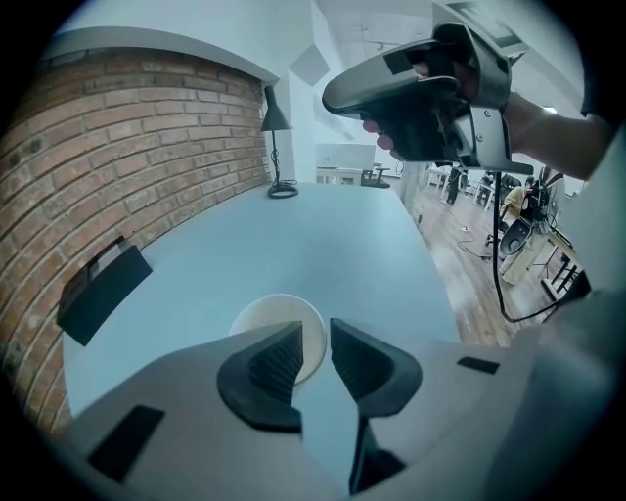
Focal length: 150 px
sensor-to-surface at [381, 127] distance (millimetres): 109
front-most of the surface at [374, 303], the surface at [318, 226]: surface at [374, 303]
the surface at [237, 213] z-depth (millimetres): 486
